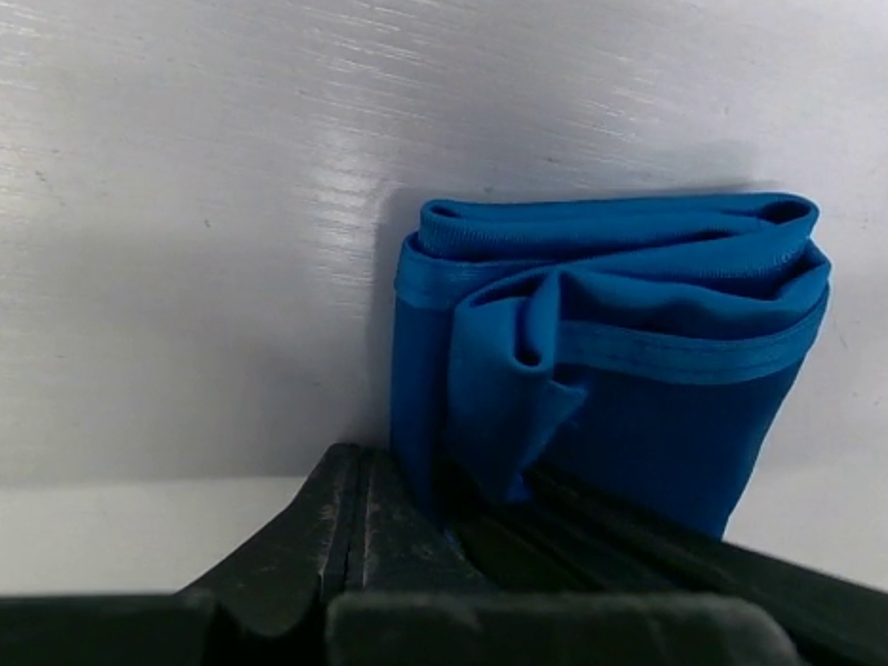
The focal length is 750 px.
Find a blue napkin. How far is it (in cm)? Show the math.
Pixel: (620, 341)
Edges: (392, 365), (799, 365)
Apparent span = 799 - 392 = 407 px
Actual span ≈ 7.2 cm
Depth = focal length · actual span / apparent span = 750 · 7.2 / 407 = 13.3 cm
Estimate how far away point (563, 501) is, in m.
0.126
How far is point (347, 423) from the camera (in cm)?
14.4
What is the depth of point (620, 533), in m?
0.118
